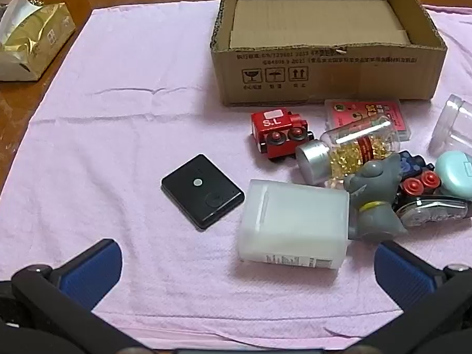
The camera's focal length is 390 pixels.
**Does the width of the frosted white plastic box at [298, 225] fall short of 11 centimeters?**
yes

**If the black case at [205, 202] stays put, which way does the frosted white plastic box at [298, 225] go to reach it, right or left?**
left

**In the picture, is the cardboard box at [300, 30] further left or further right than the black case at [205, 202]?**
right

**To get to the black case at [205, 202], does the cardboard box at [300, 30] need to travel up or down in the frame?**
down

